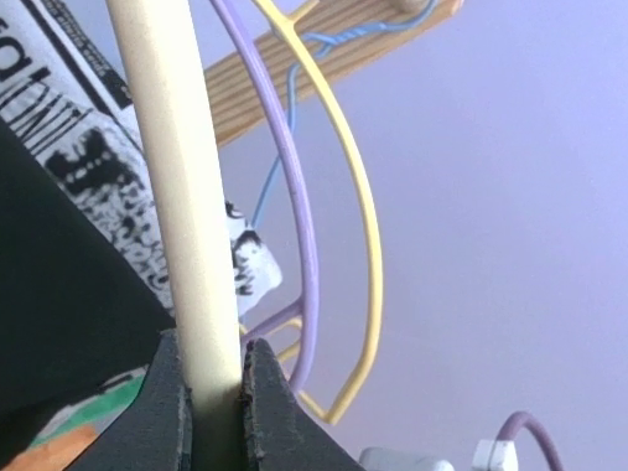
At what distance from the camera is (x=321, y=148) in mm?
909

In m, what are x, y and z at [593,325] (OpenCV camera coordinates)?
(0.280, 0.092, 0.851)

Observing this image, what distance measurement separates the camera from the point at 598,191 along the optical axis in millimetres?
877

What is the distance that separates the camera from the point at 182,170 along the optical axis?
0.099m

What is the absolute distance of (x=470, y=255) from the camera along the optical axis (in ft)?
2.900

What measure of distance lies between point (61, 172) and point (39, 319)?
8.9 cm

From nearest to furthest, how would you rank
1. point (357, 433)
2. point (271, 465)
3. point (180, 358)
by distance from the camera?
point (271, 465), point (180, 358), point (357, 433)

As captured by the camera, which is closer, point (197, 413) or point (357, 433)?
point (197, 413)

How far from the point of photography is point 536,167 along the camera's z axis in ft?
2.929

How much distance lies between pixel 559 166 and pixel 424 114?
0.154 meters

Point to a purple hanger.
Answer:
[301,200]

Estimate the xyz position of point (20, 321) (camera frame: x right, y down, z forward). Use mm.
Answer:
(-129, 38, 340)

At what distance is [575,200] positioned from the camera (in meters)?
0.879

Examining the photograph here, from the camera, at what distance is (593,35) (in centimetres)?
91.5

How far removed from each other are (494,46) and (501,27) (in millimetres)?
23

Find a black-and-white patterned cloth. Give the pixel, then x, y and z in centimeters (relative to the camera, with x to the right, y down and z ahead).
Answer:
[17, 70], at (-15.0, -8.3, 39.1)

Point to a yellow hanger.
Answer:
[368,200]

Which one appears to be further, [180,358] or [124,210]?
[124,210]

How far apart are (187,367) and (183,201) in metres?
0.024

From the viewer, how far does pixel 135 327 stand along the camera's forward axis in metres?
0.361

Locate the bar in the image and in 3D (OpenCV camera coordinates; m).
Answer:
(157, 124), at (-0.019, -0.014, 0.097)
